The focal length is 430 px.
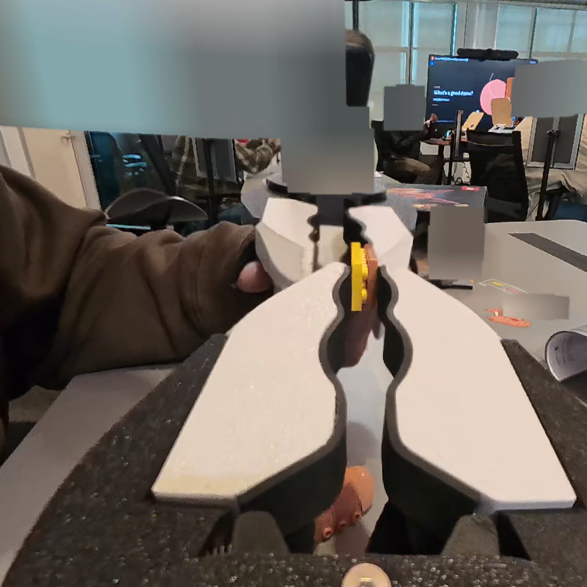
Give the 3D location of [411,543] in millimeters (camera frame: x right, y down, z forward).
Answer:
(57, 118, 194)

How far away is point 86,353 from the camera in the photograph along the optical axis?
374mm

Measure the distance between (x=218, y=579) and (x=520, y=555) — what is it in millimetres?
40

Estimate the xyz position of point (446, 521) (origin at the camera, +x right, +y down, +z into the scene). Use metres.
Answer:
(0.025, 0.037, 0.066)

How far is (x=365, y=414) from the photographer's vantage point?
0.955 feet

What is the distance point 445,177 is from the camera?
13.543 ft

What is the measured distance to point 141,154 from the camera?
483.3cm

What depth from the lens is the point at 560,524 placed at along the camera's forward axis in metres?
0.055

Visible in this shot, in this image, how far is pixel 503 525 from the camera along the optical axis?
5.7cm

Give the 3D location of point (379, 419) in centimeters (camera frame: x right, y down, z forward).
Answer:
(6.2, 8.6, 28.4)

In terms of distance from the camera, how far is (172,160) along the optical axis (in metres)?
2.367

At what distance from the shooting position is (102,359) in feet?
1.227

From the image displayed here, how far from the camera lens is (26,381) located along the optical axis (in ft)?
1.270
